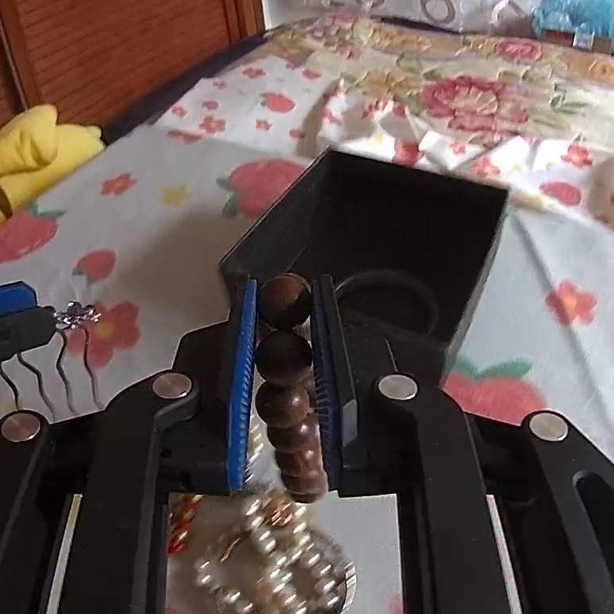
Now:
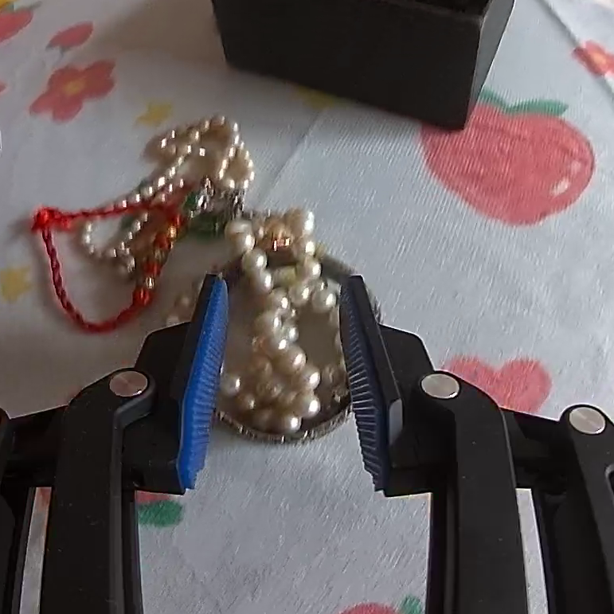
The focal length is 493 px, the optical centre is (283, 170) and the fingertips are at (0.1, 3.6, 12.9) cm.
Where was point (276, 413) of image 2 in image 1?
out of view
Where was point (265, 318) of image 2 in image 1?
[266, 570]
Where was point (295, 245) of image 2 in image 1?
[290, 524]
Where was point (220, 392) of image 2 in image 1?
[235, 610]
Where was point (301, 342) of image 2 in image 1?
[294, 582]
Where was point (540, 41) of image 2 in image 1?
[518, 288]
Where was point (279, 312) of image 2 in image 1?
[278, 565]
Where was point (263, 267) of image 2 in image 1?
[265, 537]
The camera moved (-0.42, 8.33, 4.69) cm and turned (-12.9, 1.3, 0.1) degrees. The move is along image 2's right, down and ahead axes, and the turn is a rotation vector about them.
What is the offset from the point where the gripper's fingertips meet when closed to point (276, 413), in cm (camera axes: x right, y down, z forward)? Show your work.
Same point in image 1: out of view, so can't triangulate
Estimated depth ≈ 12.2 cm
Right of the camera ≈ -0.2 cm
Down from the camera ≈ 6.6 cm
From the fingertips = (right, down, depth) - fingertips = (-0.2, 6.6, 12.2) - (0.1, 3.6, 12.9) = (-0.3, 3.0, -0.7) cm
Between the fingers? no
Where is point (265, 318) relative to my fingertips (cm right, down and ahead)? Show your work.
Same point in image 1: (266, 570)
Lens distortion: too large to triangulate
Estimated depth ≈ 12.9 cm
Right of the camera = (x - centre x) * depth / focal length = (265 - 283) * 12.9 / 493 = -0.5 cm
Down from the camera = (y - centre y) * depth / focal length = (318 - 170) * 12.9 / 493 = 3.9 cm
From the fingertips = (right, down, depth) - fingertips = (-0.5, 3.9, 12.9) - (0.1, 3.6, 12.9) = (-0.6, 0.3, 0.0) cm
Between the fingers? yes
